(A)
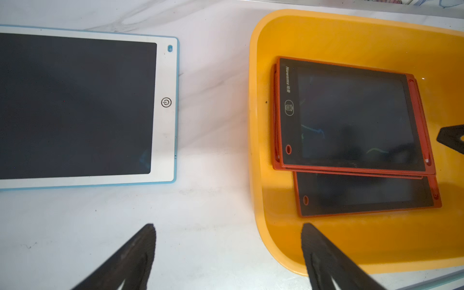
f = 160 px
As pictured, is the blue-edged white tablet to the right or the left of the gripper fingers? left
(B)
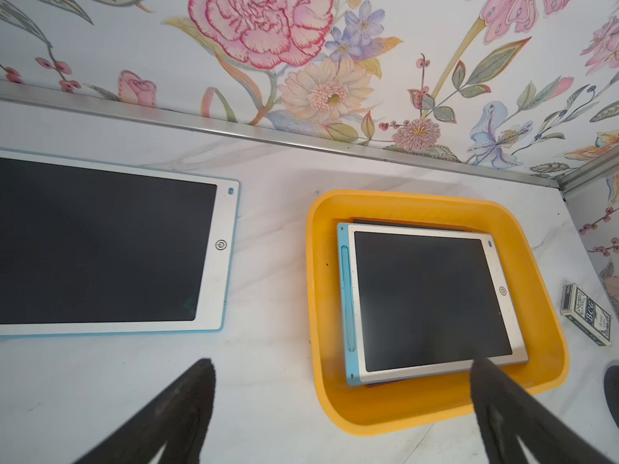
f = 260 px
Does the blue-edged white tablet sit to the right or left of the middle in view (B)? right
